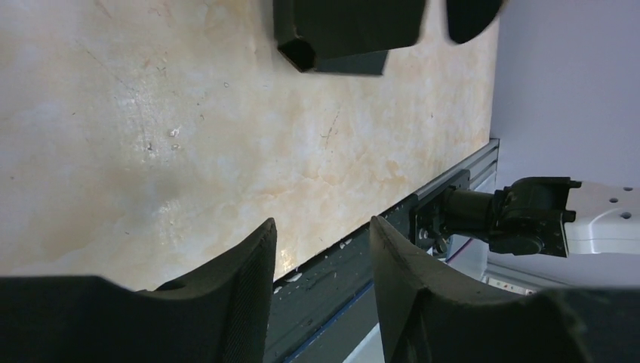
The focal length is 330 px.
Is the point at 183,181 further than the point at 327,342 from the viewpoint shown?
No

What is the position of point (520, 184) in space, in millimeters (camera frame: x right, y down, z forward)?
(232, 4, 385)

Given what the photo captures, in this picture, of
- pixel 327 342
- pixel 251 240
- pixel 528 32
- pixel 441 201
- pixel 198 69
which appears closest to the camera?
pixel 251 240

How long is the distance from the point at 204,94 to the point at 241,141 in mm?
34

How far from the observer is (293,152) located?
0.736 ft

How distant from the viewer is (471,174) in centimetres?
56.1

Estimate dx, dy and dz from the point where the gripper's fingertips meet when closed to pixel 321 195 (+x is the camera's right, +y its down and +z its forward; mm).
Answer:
(-3, -8, 106)

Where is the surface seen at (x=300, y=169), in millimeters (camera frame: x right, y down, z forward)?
(-18, -8, 232)

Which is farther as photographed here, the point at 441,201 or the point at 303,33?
the point at 441,201

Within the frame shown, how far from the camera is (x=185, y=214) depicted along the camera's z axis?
0.559 feet

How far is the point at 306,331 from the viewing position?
0.864 feet

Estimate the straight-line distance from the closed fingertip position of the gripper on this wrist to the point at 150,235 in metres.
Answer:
0.09

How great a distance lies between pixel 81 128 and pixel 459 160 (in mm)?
486

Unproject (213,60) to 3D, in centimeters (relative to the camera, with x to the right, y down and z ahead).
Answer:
(-5.8, -6.3, 16.9)

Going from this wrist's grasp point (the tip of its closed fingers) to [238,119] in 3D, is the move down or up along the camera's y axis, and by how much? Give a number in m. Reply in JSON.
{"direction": "up", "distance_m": 0.055}

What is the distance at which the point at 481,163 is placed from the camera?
604mm

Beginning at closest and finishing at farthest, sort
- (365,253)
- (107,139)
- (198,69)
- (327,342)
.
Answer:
(107,139), (198,69), (327,342), (365,253)

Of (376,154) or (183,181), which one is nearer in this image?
(183,181)

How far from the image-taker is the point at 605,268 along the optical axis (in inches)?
24.18

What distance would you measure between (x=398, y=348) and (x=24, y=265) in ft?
0.46

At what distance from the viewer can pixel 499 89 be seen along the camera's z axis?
0.64m

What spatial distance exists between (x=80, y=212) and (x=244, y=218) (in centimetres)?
8.5

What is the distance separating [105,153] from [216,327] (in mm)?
110

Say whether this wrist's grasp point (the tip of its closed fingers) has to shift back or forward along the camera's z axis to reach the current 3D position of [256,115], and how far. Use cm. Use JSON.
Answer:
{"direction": "forward", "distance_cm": 4.7}

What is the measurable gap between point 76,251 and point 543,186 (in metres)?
0.42

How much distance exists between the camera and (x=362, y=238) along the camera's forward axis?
0.31m

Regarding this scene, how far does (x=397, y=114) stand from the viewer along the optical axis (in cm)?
33.1
